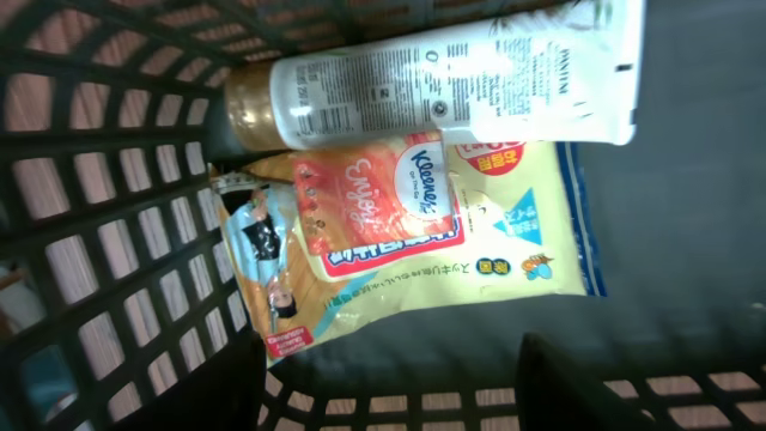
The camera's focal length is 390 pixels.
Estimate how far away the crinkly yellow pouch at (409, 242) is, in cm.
22.9
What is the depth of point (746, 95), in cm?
22.1
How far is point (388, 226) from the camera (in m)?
0.189
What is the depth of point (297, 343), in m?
0.245
